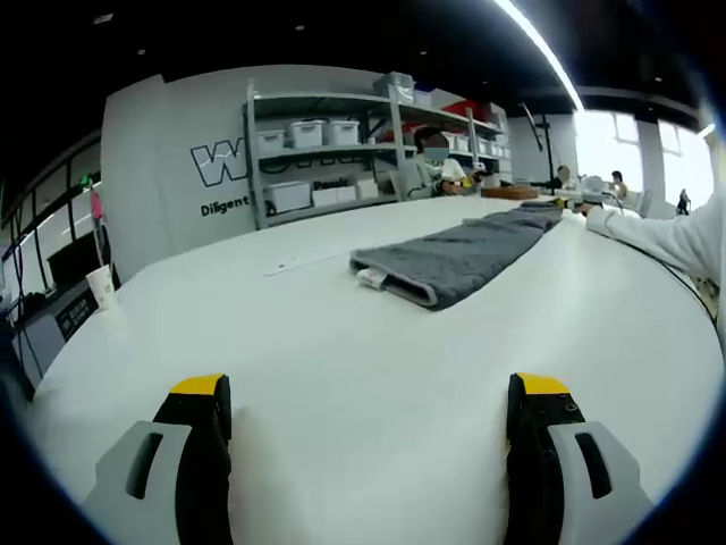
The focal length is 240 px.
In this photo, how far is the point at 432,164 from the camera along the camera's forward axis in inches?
65.17

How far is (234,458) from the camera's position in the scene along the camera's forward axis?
0.260ft

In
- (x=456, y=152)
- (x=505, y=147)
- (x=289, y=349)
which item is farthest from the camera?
(x=505, y=147)

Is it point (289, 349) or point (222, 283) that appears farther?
point (222, 283)

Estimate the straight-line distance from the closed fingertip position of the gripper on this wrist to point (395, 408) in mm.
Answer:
30

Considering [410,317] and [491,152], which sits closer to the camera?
[410,317]

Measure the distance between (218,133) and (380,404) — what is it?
2.777m

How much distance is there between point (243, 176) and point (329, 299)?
2.495 meters

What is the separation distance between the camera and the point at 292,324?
0.203m

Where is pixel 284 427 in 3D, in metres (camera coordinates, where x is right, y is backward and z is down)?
(-0.044, -0.102, 0.082)

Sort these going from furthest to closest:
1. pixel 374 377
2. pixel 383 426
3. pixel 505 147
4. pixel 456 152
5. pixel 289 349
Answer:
1. pixel 505 147
2. pixel 456 152
3. pixel 289 349
4. pixel 374 377
5. pixel 383 426

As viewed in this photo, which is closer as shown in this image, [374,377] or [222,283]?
[374,377]

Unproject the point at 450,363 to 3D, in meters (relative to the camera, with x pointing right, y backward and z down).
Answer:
(0.052, -0.136, 0.057)

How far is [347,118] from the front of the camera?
257.0cm

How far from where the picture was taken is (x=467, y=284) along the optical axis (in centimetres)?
21.9

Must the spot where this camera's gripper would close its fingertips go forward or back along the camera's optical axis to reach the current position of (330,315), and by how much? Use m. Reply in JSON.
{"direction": "forward", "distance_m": 0.089}

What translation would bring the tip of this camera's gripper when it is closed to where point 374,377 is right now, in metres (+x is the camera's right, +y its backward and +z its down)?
(0.007, -0.011, 0.013)

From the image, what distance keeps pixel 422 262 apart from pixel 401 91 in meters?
2.877

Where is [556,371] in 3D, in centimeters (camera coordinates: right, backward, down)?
(11.6, -10.4, 6.1)

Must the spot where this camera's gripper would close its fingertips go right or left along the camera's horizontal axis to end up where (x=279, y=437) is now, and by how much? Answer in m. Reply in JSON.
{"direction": "left", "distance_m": 0.042}

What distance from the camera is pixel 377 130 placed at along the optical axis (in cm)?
279.0

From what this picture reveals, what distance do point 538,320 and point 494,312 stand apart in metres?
0.040

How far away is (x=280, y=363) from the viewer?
0.501 ft

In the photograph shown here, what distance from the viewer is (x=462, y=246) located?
325mm

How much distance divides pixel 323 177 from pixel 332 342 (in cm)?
276.5

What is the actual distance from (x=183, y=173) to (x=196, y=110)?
2.337ft

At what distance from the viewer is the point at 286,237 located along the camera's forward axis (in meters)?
0.609
